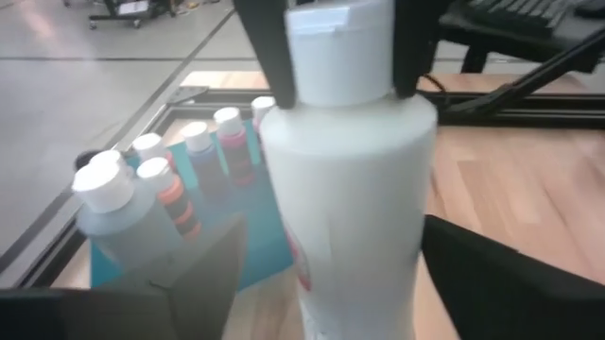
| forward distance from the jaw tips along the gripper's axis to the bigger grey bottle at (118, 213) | 7.5 centimetres. |
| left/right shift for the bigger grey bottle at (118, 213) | 12.9 centimetres to the left. |
